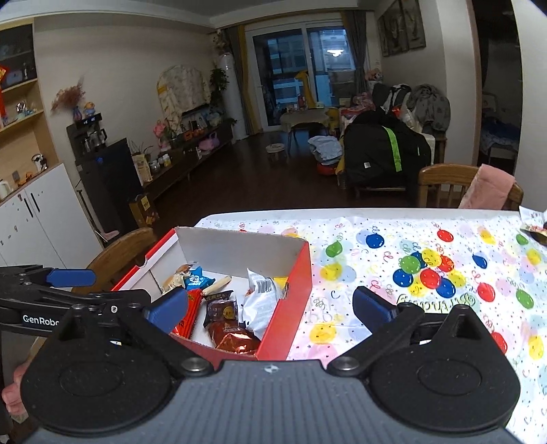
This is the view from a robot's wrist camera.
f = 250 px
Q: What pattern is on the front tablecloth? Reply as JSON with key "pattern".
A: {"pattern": "polka dots"}
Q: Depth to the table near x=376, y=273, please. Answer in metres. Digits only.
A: 0.45
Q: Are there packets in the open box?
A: Yes, there are several.
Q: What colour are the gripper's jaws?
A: The gripper's jaws are black.
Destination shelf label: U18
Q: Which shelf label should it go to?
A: It should go to shelf U18.
